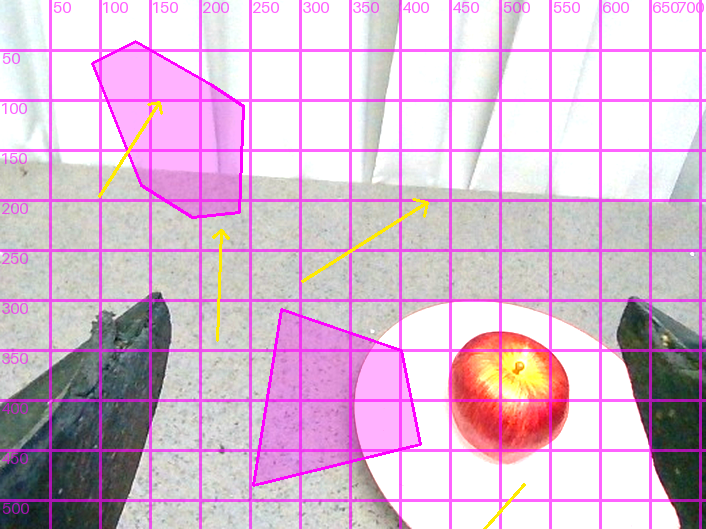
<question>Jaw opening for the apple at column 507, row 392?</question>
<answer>7.8 cm</answer>
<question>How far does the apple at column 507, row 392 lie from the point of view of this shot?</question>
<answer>34.2 cm</answer>
